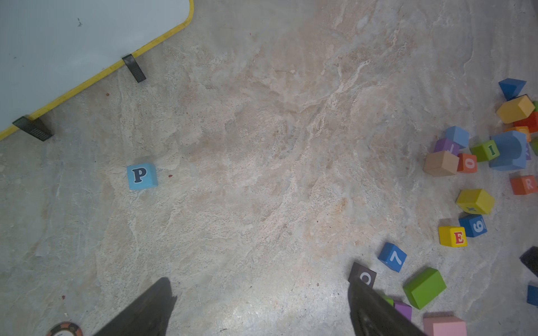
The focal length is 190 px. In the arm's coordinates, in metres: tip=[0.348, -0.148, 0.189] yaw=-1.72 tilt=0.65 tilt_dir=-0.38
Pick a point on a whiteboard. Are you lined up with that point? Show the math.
Whiteboard: pixel (73, 43)
Going straight down, the gripper lands at: (240, 234)
Error right in the picture ≈ -0.194 m
Error up in the picture ≈ 0.209 m
Picture right, in the arm's axes = (cos(yaw), sin(yaw)) = (cos(-1.72), sin(-1.72)) = (-0.149, -0.989)
Picture up, in the arm's axes = (-sin(yaw), cos(yaw)) = (0.989, -0.149)
Move = error right × picture right + error up × picture up = -0.194 × (-0.149, -0.989) + 0.209 × (0.989, -0.149) = (0.236, 0.161) m
New position = tip + move = (0.348, -0.148) + (0.236, 0.161) = (0.584, 0.013) m
Length of the move = √(0.236² + 0.161²) = 0.286 m
Lined up (within 0.02 m)? 0.286 ≥ 0.02, so no
